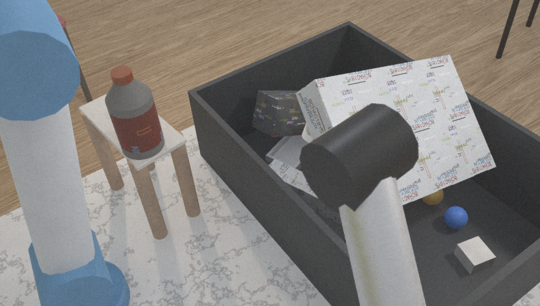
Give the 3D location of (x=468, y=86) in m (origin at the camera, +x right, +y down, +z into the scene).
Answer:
(0.951, -0.319, 2.432)

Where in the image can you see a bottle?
(134, 115)

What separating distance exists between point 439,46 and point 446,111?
201.1 centimetres

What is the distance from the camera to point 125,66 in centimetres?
72.5

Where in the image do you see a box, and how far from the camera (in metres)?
[278,113], 0.977 metres

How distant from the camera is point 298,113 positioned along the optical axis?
39.85 inches

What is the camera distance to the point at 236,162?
2.946 feet

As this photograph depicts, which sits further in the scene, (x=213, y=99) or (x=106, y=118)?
(x=213, y=99)

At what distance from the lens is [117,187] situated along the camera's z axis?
3.311 feet

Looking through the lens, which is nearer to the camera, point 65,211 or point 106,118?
point 65,211

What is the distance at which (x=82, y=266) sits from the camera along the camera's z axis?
721 millimetres

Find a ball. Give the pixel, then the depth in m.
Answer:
[456,217], 0.881 m

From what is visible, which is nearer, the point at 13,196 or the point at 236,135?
the point at 236,135

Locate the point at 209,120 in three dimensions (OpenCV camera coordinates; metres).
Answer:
(-0.109, -0.058, 0.922)

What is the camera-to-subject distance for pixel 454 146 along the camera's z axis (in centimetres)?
81.8

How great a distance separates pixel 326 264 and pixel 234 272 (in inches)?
7.38

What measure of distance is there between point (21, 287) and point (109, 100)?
0.386 metres

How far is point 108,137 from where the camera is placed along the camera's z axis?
0.833 m

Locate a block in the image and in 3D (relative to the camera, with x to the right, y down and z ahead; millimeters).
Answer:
(474, 255), at (337, 168, 834)

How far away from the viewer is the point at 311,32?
2838mm

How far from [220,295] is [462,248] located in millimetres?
411
